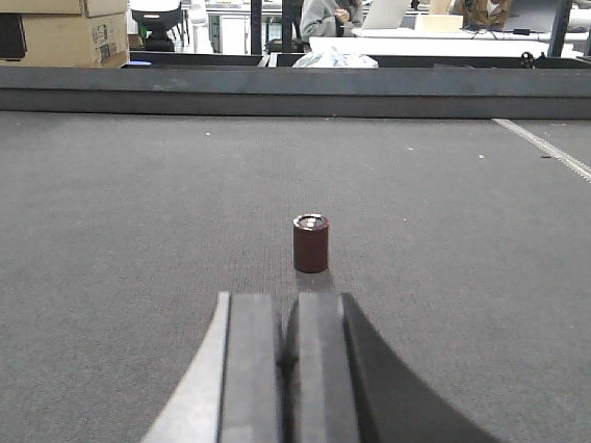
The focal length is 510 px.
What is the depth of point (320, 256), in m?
0.42
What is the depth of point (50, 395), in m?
0.30
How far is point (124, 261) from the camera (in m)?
0.44
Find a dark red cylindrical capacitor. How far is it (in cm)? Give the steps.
Pixel: (312, 242)
Opposite edges: (311, 214), (311, 272)
Size in the image = 272 - 214 = 58 px
Real size: about 4.8 cm
Distance from the camera = focal length * real size / size in the image = 510 * 4.8 / 58 = 42.2 cm
